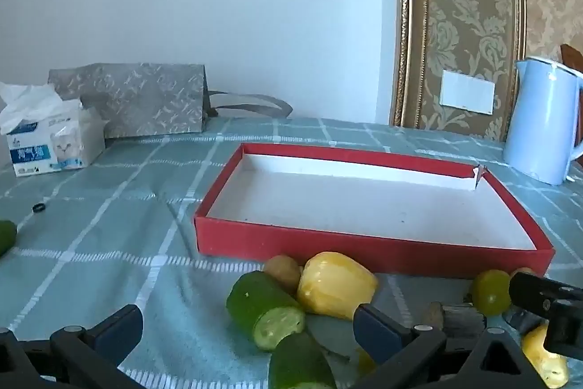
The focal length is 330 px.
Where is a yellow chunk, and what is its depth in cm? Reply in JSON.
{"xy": [335, 284], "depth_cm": 19.7}
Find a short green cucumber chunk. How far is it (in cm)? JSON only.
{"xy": [280, 322], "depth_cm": 17.6}
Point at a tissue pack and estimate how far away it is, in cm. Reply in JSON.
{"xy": [65, 141], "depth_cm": 40.5}
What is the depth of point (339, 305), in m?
0.20
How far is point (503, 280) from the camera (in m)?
0.18
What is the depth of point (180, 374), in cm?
16.8
